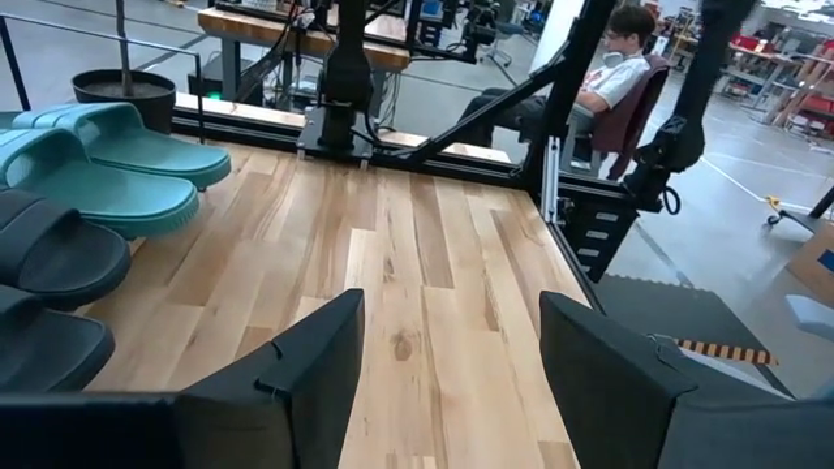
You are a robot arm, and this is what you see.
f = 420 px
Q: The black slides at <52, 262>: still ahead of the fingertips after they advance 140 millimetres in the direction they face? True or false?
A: True.
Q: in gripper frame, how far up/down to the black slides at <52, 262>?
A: Down 78 millimetres.
